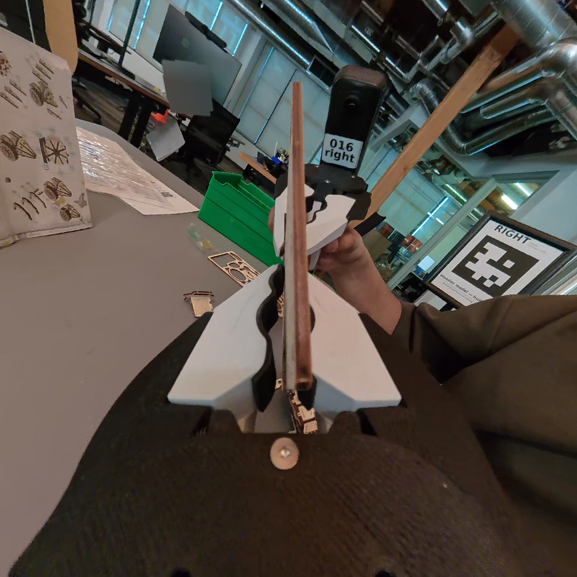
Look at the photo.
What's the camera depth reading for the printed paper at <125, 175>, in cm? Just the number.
47.7
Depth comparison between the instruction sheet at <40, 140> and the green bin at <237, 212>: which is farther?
green bin
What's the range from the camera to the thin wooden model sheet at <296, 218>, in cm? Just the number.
6.4
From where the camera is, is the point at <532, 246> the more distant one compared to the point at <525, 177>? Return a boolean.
False
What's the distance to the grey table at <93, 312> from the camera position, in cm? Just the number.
22.1
